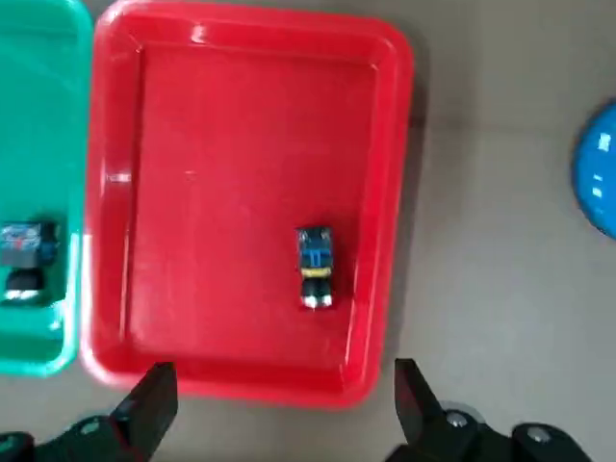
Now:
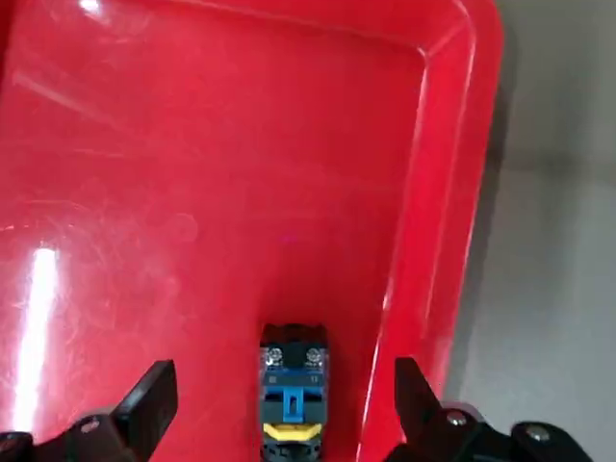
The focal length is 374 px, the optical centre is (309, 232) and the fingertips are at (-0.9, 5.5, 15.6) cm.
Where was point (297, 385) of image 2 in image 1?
[316, 248]
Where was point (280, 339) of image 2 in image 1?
[306, 227]
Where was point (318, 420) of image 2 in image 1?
[328, 265]
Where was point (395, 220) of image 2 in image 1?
[364, 165]
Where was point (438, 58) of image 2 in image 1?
[383, 70]
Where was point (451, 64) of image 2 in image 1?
[388, 75]
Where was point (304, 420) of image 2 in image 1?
[321, 266]
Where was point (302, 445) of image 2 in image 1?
[321, 278]
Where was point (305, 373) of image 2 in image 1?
[320, 242]
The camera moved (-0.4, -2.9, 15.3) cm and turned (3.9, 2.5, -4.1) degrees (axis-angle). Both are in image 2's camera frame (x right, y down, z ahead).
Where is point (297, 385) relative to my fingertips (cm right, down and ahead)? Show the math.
In image 1: (316, 248)
Lens distortion: small
With the camera's turn undone = (316, 248) rotated by (-3.9, -2.5, 4.1) degrees = (298, 273)
Shift in y = 273 - 385 = -112 px
Pixels from centre = 273 - 232 = 41 px
Depth = (focal length * move down - pixels from centre * move ahead) / shift = (374 * (-2.9) - 41 * 15.3) / (-112) = (-1084.6 - 627.3) / (-112) = -1711.9 / (-112) = 15.3 cm
Right of the camera = (x - centre x) * depth / focal length = (297 - 309) * 15.3 / 374 = -0.5 cm
Down from the camera = (y - centre y) * depth / focal length = (385 - 232) * 15.3 / 374 = 6.3 cm
From the fingertips = (right, down, depth) - fingertips = (-0.5, 6.3, 15.3) - (-0.9, 5.5, 15.6) = (0.4, 0.8, -0.3) cm
Between the fingers? yes
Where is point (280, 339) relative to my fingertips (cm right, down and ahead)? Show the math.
In image 1: (306, 227)
Lens distortion: small
With the camera's turn undone = (306, 227) rotated by (-3.9, -2.5, 4.1) degrees = (289, 252)
Shift in y = 252 - 339 = -87 px
Pixels from centre = 252 - 232 = 20 px
Depth = (focal length * move down - pixels from centre * move ahead) / shift = (374 * (-2.9) - 20 * 15.3) / (-87) = (-1084.6 - 306) / (-87) = -1390.6 / (-87) = 16.0 cm
Right of the camera = (x - centre x) * depth / focal length = (280 - 309) * 16.0 / 374 = -1.2 cm
Down from the camera = (y - centre y) * depth / focal length = (339 - 232) * 16.0 / 374 = 4.6 cm
From the fingertips = (right, down, depth) - fingertips = (-1.2, 4.6, 16.0) - (-0.9, 5.5, 15.6) = (-0.3, -0.9, 0.4) cm
Between the fingers? maybe
